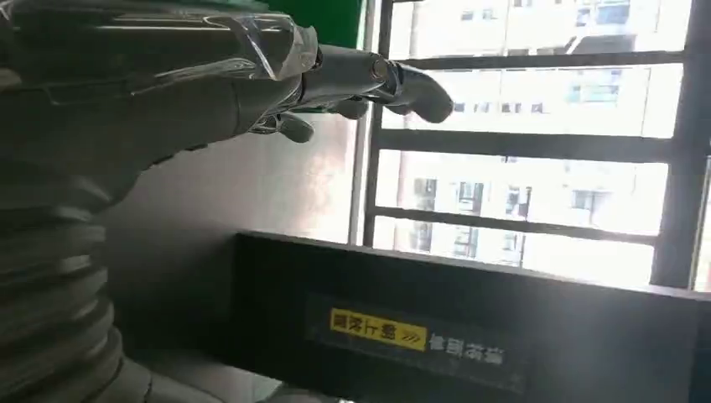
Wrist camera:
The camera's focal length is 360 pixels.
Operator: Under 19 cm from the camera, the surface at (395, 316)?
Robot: no
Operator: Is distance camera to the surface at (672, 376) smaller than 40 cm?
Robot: yes
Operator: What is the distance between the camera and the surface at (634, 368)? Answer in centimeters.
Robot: 24.6
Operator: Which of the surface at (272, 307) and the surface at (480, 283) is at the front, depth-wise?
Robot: surface at (480, 283)
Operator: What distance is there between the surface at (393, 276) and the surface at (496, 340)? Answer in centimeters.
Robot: 9.4
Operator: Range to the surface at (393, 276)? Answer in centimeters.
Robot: 30.9
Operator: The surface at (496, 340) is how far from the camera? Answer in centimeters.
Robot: 27.8
